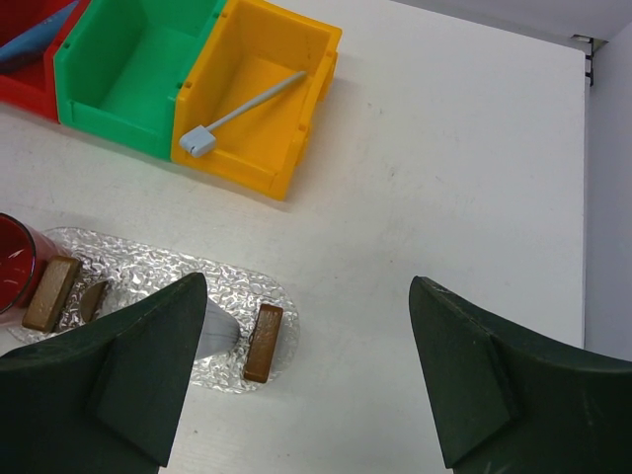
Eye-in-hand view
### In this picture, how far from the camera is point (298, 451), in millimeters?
354 mm or so.

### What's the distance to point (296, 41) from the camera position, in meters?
Maybe 0.417 m.

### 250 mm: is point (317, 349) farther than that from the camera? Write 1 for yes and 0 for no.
1

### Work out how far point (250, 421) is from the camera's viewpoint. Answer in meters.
It's about 0.357 m away.

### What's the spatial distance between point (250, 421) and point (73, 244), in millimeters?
It's about 245 mm.

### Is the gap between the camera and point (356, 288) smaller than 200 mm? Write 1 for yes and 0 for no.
0

